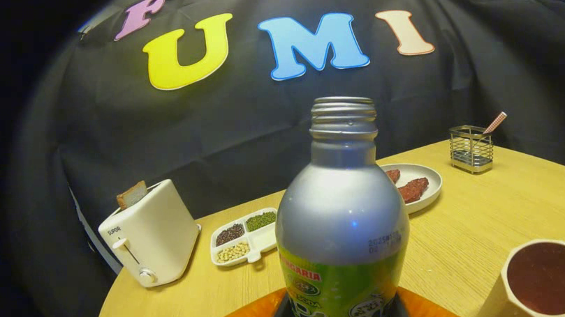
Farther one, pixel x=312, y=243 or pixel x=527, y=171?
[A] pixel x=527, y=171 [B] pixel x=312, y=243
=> A
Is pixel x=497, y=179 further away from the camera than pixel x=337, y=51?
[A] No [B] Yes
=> A
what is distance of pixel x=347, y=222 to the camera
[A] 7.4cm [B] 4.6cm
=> A
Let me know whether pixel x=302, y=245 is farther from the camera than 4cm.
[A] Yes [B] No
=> A
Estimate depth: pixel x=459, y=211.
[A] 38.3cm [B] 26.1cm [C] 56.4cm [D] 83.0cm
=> B
